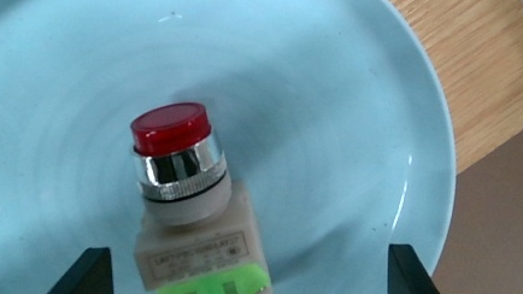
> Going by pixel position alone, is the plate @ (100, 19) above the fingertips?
Yes.
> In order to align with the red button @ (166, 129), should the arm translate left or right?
For the red button @ (166, 129), it's left.
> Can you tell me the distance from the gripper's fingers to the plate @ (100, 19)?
Roughly 9.5 cm.
